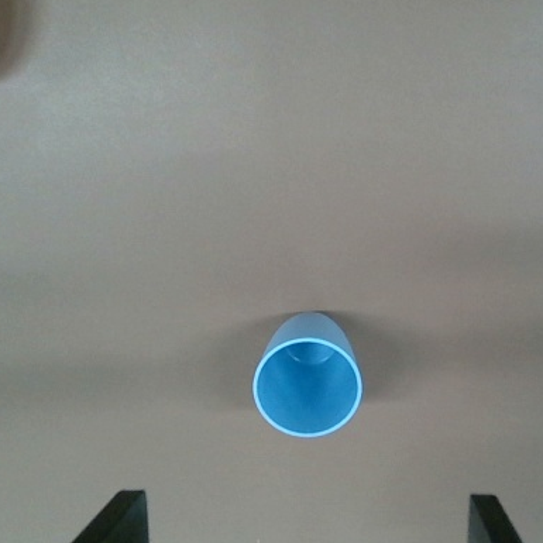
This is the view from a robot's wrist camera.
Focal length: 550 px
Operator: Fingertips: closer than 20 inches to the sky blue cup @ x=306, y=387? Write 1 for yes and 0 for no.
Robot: 1
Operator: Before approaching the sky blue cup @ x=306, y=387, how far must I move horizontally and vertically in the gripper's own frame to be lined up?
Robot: left 0.9 inches, down 1.7 inches
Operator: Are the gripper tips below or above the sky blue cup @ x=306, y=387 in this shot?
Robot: below
